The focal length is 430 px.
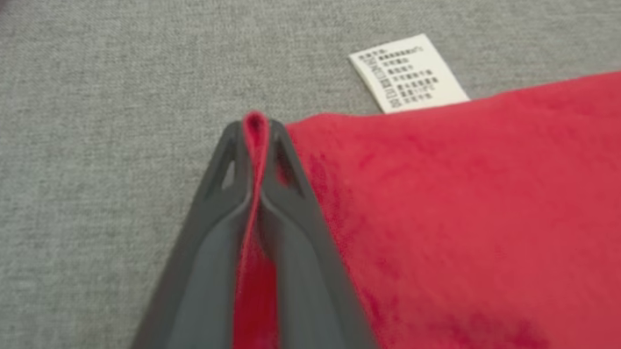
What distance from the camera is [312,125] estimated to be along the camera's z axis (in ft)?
0.369

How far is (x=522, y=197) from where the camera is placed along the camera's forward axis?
0.360ft

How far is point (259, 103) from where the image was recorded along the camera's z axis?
0.385 ft

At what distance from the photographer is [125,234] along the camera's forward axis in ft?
0.322

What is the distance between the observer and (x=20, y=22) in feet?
0.399

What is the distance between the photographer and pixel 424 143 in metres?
0.113

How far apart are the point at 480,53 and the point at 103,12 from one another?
0.122 meters

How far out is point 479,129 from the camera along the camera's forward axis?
0.118 metres

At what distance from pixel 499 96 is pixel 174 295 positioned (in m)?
0.101

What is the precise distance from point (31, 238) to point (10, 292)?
0.48 inches

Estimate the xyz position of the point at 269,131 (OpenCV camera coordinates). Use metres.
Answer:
(-0.010, -0.010, 0.102)

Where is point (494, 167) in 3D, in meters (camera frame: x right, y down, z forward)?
(0.044, -0.002, 0.113)

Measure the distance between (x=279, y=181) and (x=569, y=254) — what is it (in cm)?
6.6

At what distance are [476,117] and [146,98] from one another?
3.54 inches

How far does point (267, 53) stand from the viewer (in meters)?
0.126

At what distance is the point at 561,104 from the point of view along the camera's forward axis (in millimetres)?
124

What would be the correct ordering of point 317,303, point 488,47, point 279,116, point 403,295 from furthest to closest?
point 488,47
point 279,116
point 403,295
point 317,303

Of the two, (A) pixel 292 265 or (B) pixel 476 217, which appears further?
(B) pixel 476 217

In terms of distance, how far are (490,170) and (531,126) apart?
0.065ft

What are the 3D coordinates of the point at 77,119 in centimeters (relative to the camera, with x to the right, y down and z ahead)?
(-6.4, -1.5, 10.9)

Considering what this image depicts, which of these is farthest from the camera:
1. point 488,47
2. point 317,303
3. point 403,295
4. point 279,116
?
point 488,47

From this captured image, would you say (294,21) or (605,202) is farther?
(294,21)

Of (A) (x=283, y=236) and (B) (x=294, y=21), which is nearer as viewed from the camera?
(A) (x=283, y=236)
